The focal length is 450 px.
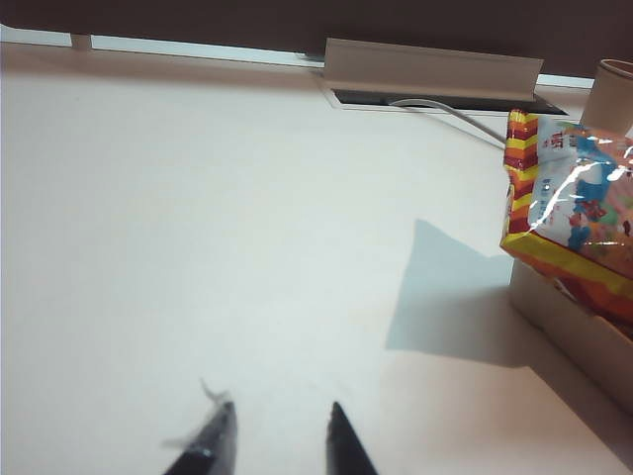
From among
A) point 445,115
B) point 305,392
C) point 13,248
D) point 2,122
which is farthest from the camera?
point 445,115

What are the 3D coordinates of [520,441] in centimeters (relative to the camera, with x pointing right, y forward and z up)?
(10.2, 23.5, -10.6)

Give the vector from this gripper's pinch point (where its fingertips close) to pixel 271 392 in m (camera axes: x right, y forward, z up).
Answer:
(-0.019, 0.140, -0.042)

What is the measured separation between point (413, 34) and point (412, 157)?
28.9cm

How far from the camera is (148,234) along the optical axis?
1.048 ft

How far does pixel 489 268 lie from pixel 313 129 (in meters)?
0.26

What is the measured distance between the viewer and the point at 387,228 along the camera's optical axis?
372 millimetres

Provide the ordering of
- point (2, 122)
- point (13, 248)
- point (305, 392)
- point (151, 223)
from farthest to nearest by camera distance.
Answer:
point (2, 122) → point (151, 223) → point (13, 248) → point (305, 392)

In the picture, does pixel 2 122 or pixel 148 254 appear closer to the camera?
pixel 148 254

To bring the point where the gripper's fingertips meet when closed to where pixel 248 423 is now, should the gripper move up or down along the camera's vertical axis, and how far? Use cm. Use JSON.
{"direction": "down", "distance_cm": 5.2}

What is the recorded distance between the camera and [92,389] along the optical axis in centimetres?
22.1

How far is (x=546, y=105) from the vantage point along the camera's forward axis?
717mm

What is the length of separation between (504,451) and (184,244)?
233 mm

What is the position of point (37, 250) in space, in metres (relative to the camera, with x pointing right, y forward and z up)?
(-0.184, 0.289, -0.008)

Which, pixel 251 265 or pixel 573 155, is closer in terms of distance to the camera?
pixel 573 155

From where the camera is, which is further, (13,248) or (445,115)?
(445,115)

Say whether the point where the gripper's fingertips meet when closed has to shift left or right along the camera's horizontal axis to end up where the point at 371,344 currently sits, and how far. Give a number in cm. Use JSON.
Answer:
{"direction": "right", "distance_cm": 3.7}

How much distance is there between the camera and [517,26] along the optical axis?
70.7 centimetres

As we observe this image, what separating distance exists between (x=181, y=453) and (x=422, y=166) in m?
0.36

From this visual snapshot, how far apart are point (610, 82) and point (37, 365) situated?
64.2 centimetres

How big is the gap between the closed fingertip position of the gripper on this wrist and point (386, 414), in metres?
0.15

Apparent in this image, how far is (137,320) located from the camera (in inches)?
10.14

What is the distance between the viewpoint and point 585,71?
0.80 meters

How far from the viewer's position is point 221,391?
23.0 centimetres

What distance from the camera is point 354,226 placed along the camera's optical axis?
1.201 ft

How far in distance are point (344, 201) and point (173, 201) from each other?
14.3 centimetres

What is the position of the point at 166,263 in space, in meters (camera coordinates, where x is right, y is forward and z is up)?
(-0.105, 0.298, -0.017)
